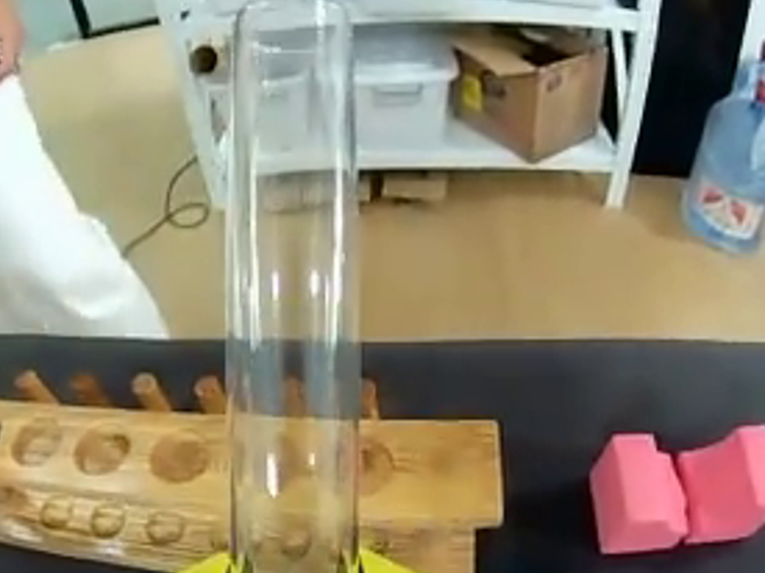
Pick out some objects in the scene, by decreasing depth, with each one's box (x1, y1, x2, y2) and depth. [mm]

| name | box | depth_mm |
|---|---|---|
| white metal shelf | [356, 120, 615, 175] | 1448 |
| white storage bin | [353, 28, 456, 159] | 1296 |
| cardboard box | [453, 28, 606, 161] | 1219 |
| pink block | [590, 434, 687, 554] | 210 |
| white storage bin | [206, 75, 309, 159] | 111 |

